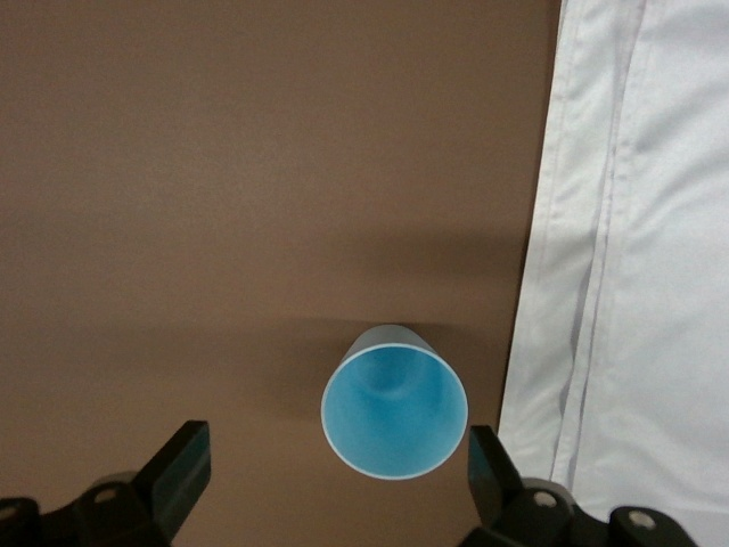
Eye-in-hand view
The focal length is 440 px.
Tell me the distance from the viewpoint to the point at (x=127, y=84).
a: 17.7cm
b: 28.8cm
b
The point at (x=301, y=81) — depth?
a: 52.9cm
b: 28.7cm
b
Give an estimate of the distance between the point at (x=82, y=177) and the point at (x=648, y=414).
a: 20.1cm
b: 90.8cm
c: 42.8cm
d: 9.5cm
c
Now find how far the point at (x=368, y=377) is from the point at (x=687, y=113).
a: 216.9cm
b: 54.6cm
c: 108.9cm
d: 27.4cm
d
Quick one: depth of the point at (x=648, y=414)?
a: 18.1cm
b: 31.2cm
b
